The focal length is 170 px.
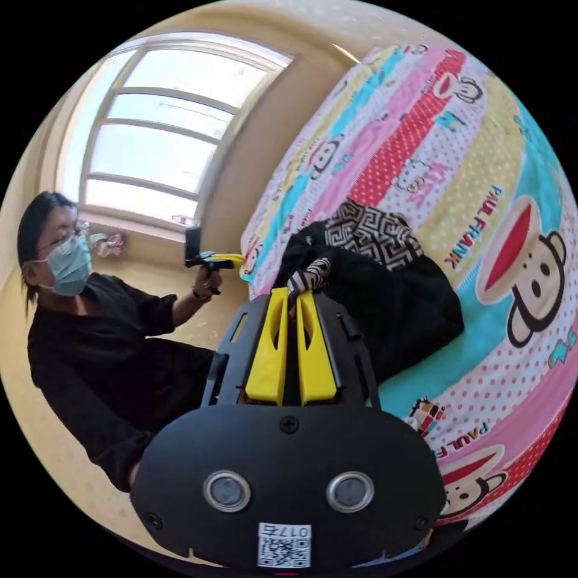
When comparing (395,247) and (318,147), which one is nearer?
(395,247)

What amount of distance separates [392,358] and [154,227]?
1906 mm

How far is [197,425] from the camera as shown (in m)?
0.04

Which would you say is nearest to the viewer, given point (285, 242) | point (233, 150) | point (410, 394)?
point (410, 394)

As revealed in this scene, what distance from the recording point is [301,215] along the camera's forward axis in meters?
0.51

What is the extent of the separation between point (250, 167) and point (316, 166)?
774 millimetres

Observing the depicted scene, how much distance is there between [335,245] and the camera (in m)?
0.35

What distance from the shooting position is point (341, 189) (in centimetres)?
38.1

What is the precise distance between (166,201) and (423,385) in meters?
1.91

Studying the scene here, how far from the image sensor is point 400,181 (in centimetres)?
24.2

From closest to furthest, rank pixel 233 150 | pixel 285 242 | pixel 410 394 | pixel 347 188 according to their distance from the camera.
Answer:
pixel 410 394 < pixel 347 188 < pixel 285 242 < pixel 233 150

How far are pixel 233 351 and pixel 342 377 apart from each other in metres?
0.05

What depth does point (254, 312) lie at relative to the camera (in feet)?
0.31

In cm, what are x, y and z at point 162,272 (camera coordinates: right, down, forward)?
(-129.0, -23.1, 140.1)

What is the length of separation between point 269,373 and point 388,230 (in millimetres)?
301

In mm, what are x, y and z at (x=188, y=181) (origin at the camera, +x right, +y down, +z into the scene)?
(-860, -966, 1072)

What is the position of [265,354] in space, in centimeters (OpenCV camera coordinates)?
(-1.1, 2.7, 7.3)

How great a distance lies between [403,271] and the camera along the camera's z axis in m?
0.23

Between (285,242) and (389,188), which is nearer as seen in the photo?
(389,188)

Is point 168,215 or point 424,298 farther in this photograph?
point 168,215

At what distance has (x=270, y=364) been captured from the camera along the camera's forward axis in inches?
2.70

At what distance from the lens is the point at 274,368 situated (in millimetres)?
67

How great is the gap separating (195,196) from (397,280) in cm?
162.4
